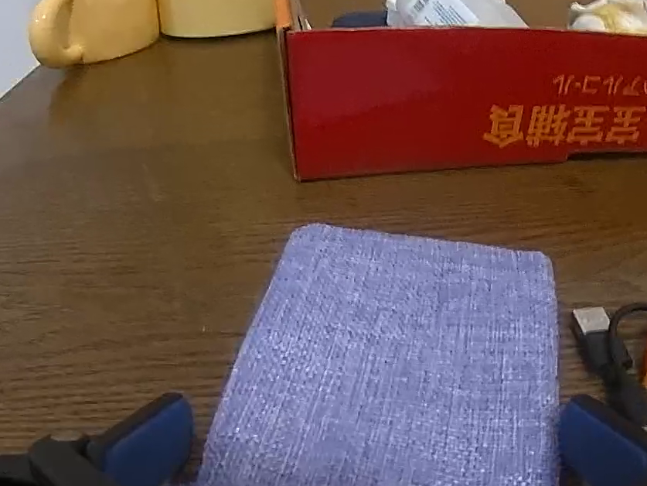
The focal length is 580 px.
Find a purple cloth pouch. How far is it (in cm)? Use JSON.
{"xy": [388, 408], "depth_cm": 15.6}
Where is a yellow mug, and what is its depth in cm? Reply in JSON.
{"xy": [96, 14], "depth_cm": 40.3}
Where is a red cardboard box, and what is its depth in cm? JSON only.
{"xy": [379, 98], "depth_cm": 23.5}
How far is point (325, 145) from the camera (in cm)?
24.7
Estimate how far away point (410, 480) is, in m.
0.136
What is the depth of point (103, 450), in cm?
9.7
